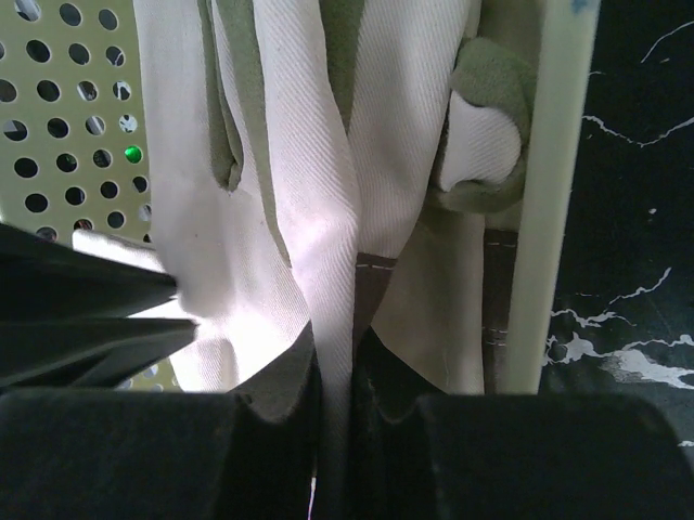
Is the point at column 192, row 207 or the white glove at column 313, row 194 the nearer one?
the white glove at column 313, row 194
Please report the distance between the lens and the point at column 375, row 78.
~10.1 centimetres
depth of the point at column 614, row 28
~11.2 centimetres
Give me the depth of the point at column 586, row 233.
~13.2 centimetres
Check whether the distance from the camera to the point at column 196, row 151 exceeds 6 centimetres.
yes
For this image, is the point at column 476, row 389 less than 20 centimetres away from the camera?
yes
